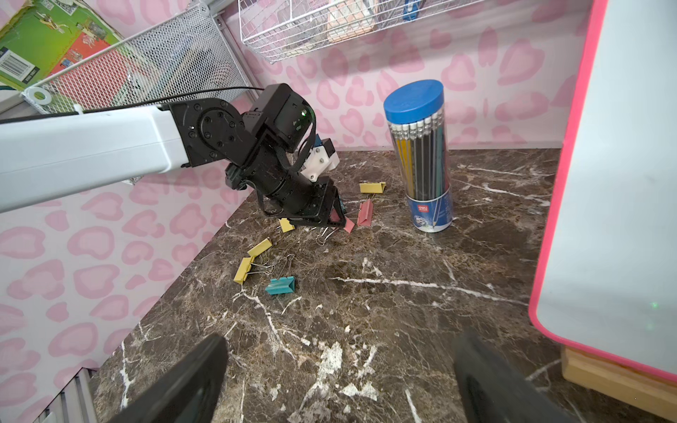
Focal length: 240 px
How far should you strafe to line up with the stray yellow binder clip seen at 245,265 in metres?
left 0.19 meters
Compared with the jaws, is the teal clip seen at 280,285 on the left or the right?
left
